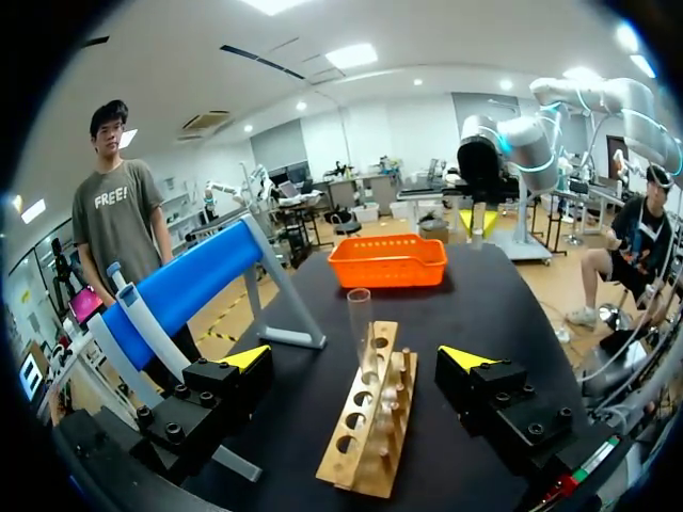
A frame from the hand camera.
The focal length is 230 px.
> In three-dimensional space, how far apart are the surface at (427, 88) and the surface at (227, 145)? Roughly is fine.
They're about 5.0 m apart.
> How far is the surface at (404, 402) from me, looking through this camera? Roughly is fine.
I'd say 0.3 m.
> As seen in the photo, which lies farther from the camera: the surface at (255, 212) or the surface at (187, 301)?
My answer is the surface at (255, 212).
> depth of the surface at (227, 145)
Roughly is fine.
The camera is 4.7 m from the surface at (227, 145).
> depth from camera for the surface at (264, 191)
Roughly is fine.
Somewhere near 3.0 m.
